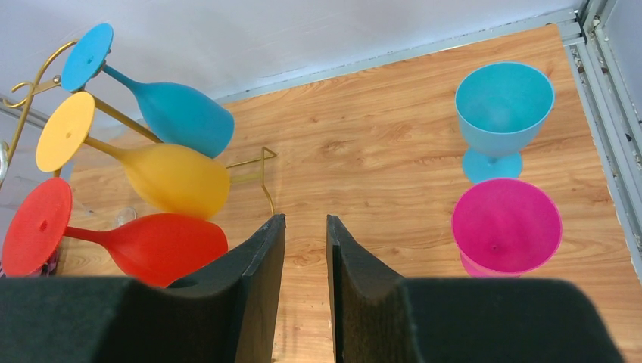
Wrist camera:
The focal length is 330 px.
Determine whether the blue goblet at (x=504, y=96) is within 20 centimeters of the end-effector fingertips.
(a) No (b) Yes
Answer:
a
